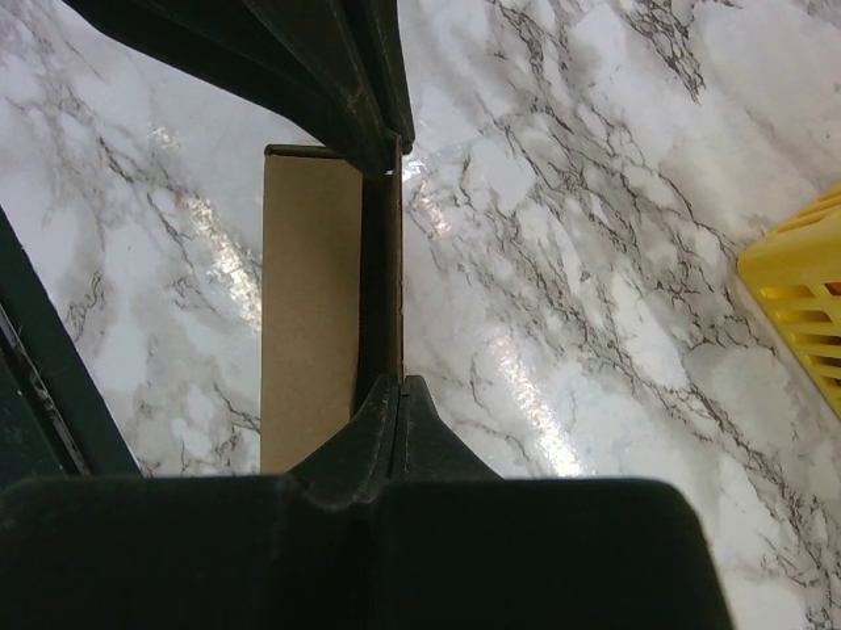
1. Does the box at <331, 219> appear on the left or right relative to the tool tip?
left
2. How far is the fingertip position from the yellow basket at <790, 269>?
about 20.1 centimetres
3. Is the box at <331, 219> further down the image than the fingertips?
no
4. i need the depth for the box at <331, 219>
about 15.7 centimetres
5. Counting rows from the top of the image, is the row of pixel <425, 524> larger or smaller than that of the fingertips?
larger
